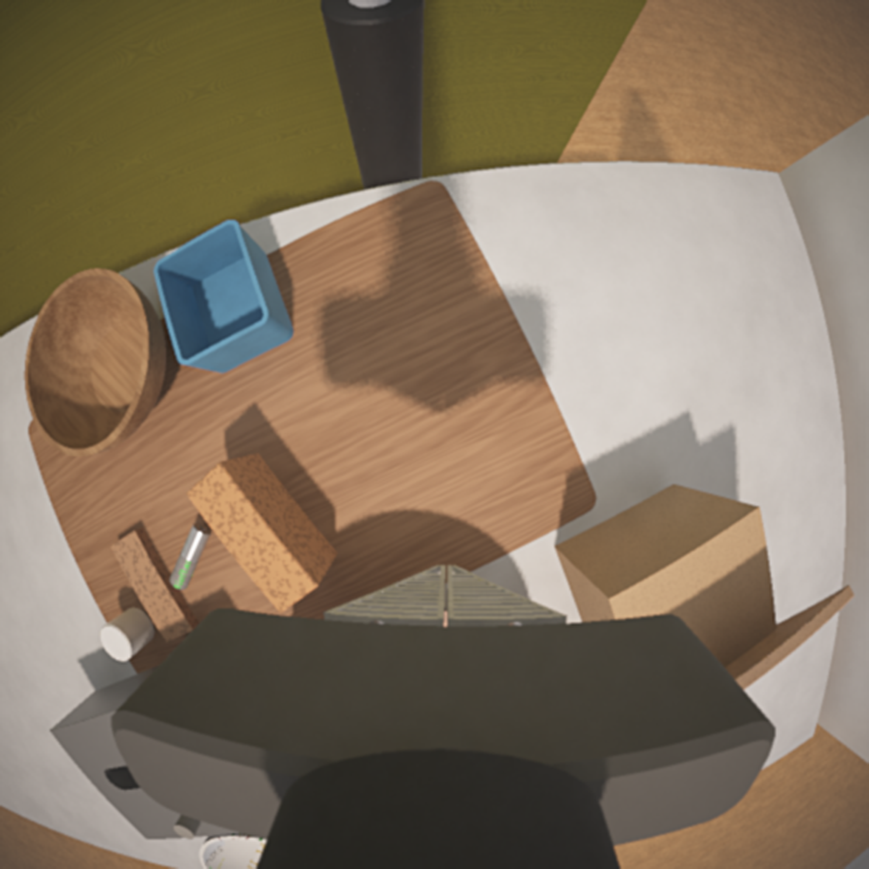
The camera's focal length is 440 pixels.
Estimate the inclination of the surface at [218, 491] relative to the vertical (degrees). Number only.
90
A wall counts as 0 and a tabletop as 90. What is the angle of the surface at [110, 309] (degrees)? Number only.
39
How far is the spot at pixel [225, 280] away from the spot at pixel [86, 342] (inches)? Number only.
5
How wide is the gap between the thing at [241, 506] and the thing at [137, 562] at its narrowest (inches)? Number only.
3
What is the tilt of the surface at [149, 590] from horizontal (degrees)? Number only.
0
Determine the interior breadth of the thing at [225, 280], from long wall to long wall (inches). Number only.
2
